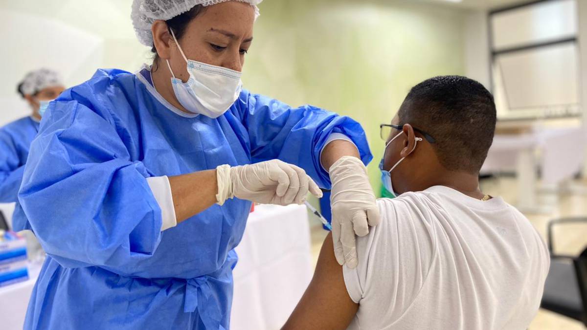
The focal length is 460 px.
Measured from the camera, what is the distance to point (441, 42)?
6.16 meters

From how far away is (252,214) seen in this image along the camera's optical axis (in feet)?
6.48

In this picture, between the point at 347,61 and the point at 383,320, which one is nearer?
the point at 383,320

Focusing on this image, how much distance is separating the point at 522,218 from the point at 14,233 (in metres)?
1.82

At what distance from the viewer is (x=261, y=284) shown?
193cm

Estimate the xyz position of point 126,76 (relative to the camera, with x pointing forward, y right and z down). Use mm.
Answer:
(995, -357, -191)

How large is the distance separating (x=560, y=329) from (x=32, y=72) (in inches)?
130

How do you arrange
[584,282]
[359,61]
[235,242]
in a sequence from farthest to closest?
[359,61]
[584,282]
[235,242]

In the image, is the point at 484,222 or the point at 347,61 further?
the point at 347,61

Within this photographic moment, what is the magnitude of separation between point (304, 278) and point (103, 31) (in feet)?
6.88

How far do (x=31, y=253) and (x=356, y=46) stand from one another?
2.99m

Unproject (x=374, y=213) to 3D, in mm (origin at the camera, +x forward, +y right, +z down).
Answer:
(863, 151, 91)

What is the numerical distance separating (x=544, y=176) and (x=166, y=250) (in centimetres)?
536

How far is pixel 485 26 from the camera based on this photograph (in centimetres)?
787

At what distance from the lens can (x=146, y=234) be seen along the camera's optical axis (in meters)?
0.73

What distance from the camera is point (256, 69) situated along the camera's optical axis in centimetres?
300

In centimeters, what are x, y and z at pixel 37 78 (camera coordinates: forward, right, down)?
(254, -139, -47)

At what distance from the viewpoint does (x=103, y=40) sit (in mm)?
3047

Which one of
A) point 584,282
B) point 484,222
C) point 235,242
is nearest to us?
point 484,222

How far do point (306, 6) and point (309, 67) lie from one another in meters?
0.47

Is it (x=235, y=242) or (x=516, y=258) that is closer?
(x=516, y=258)

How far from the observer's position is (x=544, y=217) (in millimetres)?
5008

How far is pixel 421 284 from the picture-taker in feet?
2.68
